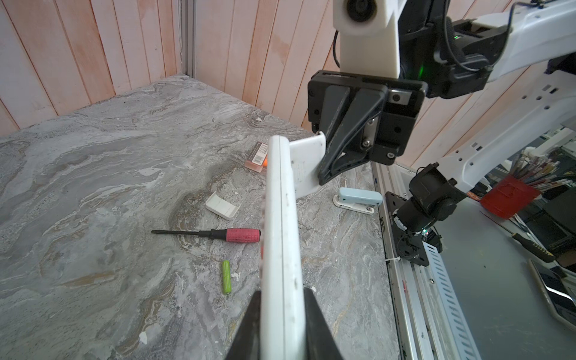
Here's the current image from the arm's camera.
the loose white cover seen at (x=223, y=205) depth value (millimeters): 369
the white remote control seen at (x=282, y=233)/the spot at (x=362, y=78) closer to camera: white remote control seen at (x=282, y=233)
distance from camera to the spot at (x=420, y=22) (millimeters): 196
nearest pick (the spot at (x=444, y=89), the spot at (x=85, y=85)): spot at (x=444, y=89)
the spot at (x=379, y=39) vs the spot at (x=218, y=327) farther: spot at (x=218, y=327)
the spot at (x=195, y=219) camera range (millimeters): 339
